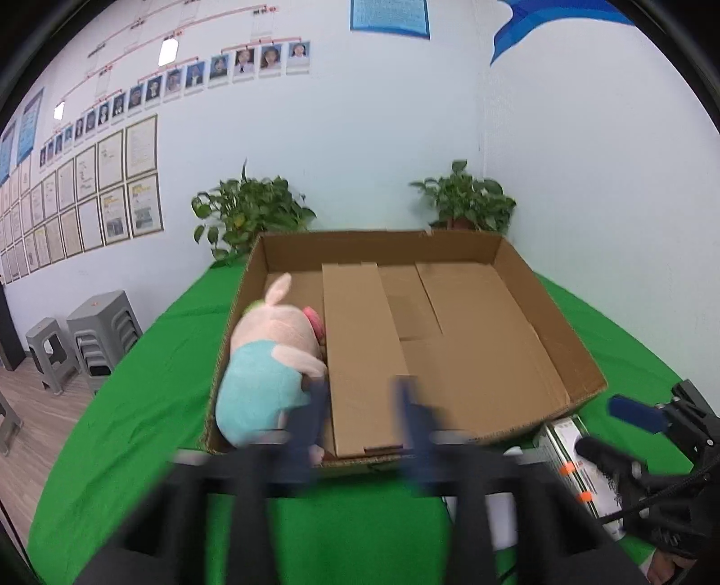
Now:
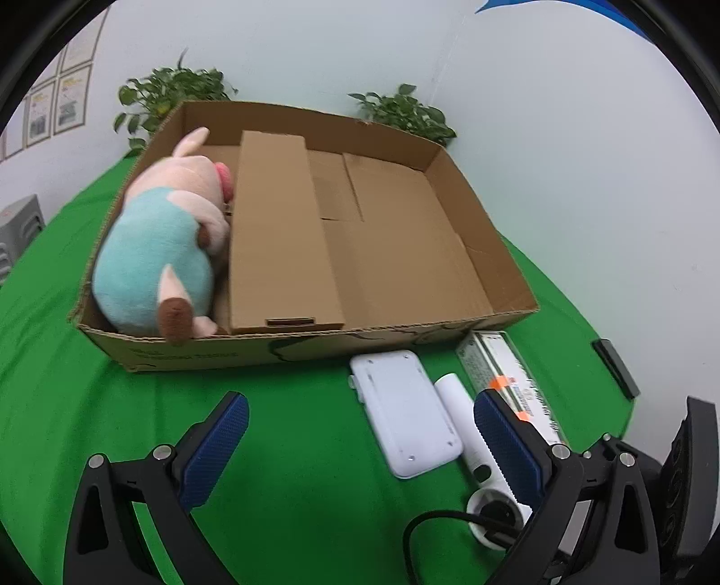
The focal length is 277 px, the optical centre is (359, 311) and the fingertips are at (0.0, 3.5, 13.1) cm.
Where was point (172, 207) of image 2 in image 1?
[278, 365]
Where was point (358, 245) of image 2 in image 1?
[439, 359]
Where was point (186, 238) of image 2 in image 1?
[293, 389]
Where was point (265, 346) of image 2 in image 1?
[364, 466]
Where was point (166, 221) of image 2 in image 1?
[275, 377]
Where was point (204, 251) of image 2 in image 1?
[308, 392]
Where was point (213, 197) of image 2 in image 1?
[308, 345]
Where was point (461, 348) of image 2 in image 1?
[537, 439]
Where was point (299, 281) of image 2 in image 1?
[388, 411]
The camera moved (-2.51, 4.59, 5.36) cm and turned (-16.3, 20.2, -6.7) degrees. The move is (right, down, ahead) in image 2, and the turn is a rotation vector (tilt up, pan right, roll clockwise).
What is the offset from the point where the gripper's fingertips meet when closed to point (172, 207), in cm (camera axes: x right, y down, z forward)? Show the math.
Match in image 1: (278, 365)
Lens distortion: too large to triangulate
Depth ≈ 16.5 cm
Right of the camera ≈ -14.3 cm
Down from the camera ≈ -7.9 cm
From the fingertips = (right, down, depth) - fingertips = (-14.3, -7.9, 16.5) - (0.0, 3.5, 13.1) = (-14.3, -11.4, 3.4) cm
Is that point where the fingertips would close? no
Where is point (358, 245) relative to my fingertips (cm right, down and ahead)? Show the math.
Match in image 1: (439, 359)
Lens distortion: too large to triangulate
Depth ≈ 34.3 cm
Right of the camera = (x - centre x) * depth / focal length = (358 - 359) * 34.3 / 277 = -0.1 cm
Down from the camera = (y - centre y) * depth / focal length = (245 - 311) * 34.3 / 277 = -8.2 cm
From the fingertips = (right, down, depth) - fingertips = (-0.1, -8.2, 34.3) - (0.0, 3.5, 13.1) = (-0.1, -11.7, 21.2) cm
Is that point where the fingertips would close? no
